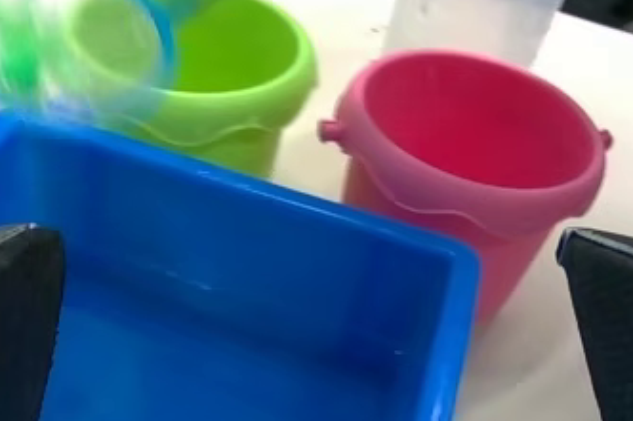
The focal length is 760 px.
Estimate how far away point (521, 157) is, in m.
0.363
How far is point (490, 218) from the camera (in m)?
0.281
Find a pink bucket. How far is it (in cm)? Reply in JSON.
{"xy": [469, 149], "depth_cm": 36.3}
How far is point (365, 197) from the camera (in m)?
0.317
